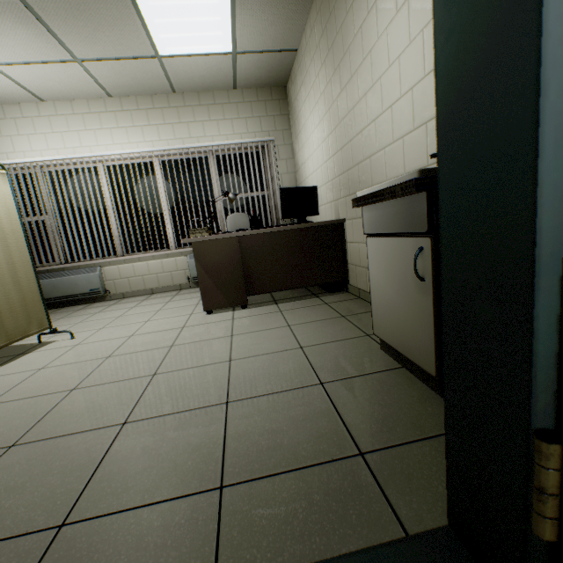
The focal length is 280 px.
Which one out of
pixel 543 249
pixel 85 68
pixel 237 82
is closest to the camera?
pixel 543 249

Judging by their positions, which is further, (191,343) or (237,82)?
(237,82)

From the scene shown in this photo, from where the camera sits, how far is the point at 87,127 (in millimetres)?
4605

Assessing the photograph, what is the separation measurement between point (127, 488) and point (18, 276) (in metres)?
2.59

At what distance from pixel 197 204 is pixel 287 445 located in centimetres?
486

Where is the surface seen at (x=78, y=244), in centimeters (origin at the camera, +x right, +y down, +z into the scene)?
(-346, -64, 480)

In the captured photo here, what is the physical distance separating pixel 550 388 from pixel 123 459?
138cm

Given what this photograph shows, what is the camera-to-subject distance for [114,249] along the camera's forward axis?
16.8 ft

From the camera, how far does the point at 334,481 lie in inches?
36.2

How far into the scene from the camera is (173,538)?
2.64 feet

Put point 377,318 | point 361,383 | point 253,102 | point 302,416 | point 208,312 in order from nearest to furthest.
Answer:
1. point 302,416
2. point 361,383
3. point 377,318
4. point 208,312
5. point 253,102

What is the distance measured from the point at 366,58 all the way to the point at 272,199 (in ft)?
9.75

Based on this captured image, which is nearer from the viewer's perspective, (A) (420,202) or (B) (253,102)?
(A) (420,202)

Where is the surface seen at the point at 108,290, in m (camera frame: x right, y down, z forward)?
(-3.06, 0.16, 4.99)

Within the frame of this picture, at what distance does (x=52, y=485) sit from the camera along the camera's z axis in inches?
41.6

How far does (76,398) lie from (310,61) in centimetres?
426

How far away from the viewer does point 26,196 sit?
457cm

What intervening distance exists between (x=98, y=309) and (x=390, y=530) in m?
4.81

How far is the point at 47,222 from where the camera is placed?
15.3ft

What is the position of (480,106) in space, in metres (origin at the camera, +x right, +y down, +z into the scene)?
(0.32, -0.28, 0.46)

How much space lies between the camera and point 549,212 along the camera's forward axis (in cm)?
40

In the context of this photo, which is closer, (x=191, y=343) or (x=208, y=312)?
(x=191, y=343)

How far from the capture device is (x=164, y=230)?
5.18m
